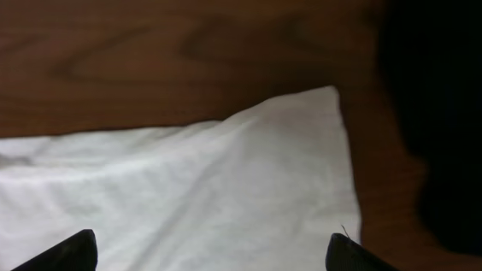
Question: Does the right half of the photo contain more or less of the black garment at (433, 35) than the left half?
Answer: More

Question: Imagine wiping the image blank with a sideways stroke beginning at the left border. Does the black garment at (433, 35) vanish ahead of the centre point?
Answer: No

